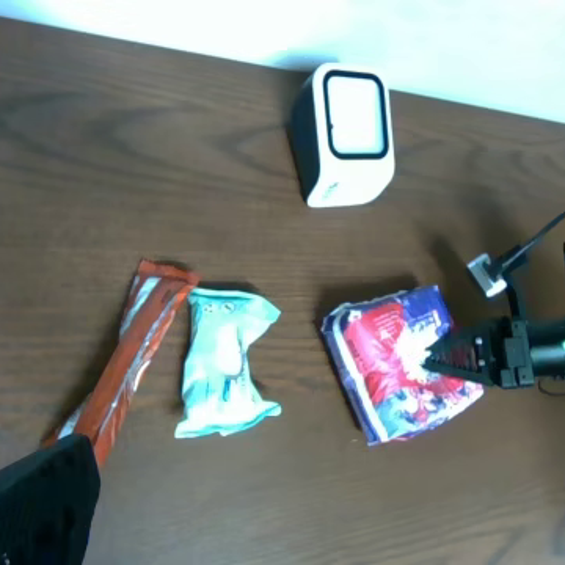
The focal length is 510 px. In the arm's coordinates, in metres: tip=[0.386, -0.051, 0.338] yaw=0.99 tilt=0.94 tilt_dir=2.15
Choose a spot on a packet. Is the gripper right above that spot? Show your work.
Packet: pixel (234, 314)
Where the gripper would land: (113, 477)
Error right in the picture ≈ 0.068 m
Error up in the picture ≈ 0.126 m
Picture right, in the arm's axes = (cos(yaw), sin(yaw)) = (cos(0.99), sin(0.99)) = (0.549, 0.836)
Picture up, in the arm's axes = (-sin(yaw), cos(yaw)) = (-0.836, 0.549)
Move = error right * picture right + error up * picture up = 0.068 * (0.549, 0.836) + 0.126 * (-0.836, 0.549) = (-0.068, 0.126) m
New position = tip + move = (0.386, -0.051) + (-0.068, 0.126) = (0.318, 0.075) m
Distance to move = sqrt((-0.068)^2 + 0.126^2) = 0.143 m
Lined up (within 0.02 m)? 0.143 >= 0.02, so no
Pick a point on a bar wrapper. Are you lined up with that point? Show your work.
Bar wrapper: pixel (380, 331)
Where the gripper would land: (113, 477)
Error right in the picture ≈ 0.195 m
Error up in the picture ≈ 0.123 m
Picture right, in the arm's axes = (cos(yaw), sin(yaw)) = (cos(0.99), sin(0.99)) = (0.549, 0.836)
Picture up, in the arm's axes = (-sin(yaw), cos(yaw)) = (-0.836, 0.549)
Move = error right * picture right + error up * picture up = 0.195 * (0.549, 0.836) + 0.123 * (-0.836, 0.549) = (0.004, 0.231) m
New position = tip + move = (0.386, -0.051) + (0.004, 0.231) = (0.390, 0.180) m
Distance to move = sqrt(0.004^2 + 0.231^2) = 0.231 m
Lined up (within 0.02 m)? 0.231 >= 0.02, so no
